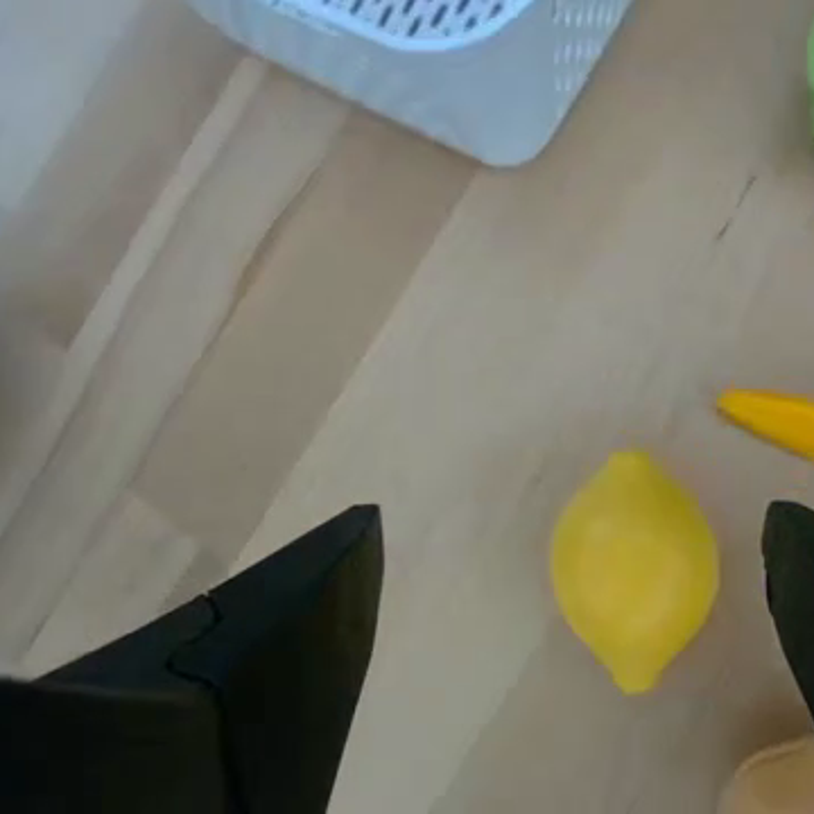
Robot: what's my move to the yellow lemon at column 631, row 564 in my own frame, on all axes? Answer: Right: 2 cm; down: 4 cm; forward: 6 cm
